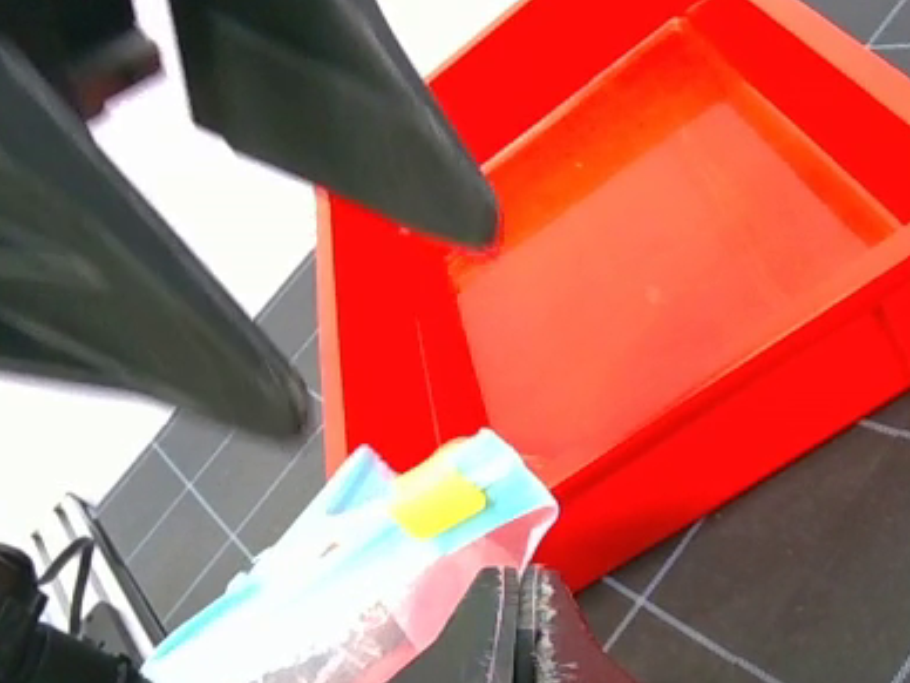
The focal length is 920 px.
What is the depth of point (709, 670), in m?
0.345
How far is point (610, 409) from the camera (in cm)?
45.1
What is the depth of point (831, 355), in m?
0.325
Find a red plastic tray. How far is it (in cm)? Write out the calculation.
Location: (744, 257)
Opposite edges: (448, 438), (880, 59)
Size in pixels = √((880 - 448)² + (438 - 59)²) = 575 px
Physical size ≈ 28.1 cm
Distance = focal length × physical size / size in pixels = 920 × 28.1 / 575 = 45.0 cm
